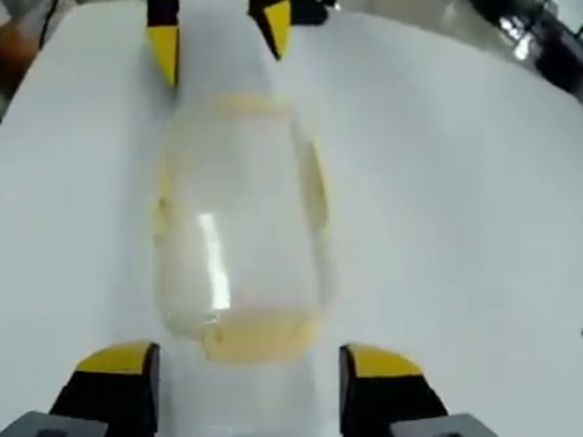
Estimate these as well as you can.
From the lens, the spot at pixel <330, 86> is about 299 mm away.
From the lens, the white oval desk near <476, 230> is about 257 mm away.
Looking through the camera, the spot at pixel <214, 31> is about 310 mm away.
